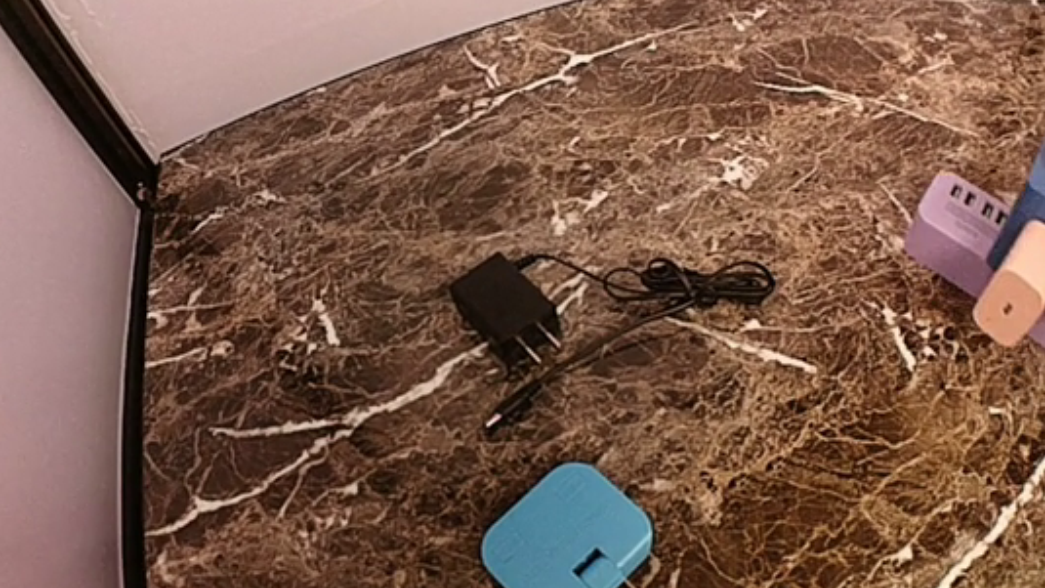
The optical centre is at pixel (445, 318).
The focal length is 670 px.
In inches, what is the displacement from the camera's optical center to the black adapter? Use the axes x right, y down, z forward. [1.0, -0.4, 13.4]
